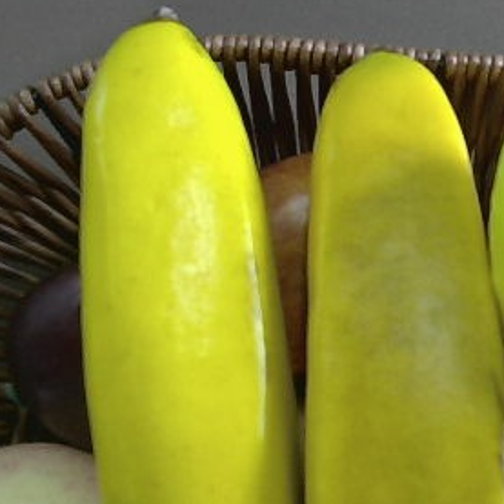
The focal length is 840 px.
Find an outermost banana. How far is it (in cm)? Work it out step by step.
Pixel: (188, 381)
Edge pixels: (87, 355), (283, 328)
Size in pixels = sqrt((283 - 87)^2 + (355 - 328)^2) = 198 px
Real size: about 3.8 cm
Distance from the camera = focal length * real size / size in pixels = 840 * 3.8 / 198 = 16.1 cm
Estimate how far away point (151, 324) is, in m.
0.157
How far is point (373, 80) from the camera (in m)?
0.179
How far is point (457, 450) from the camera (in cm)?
14.3
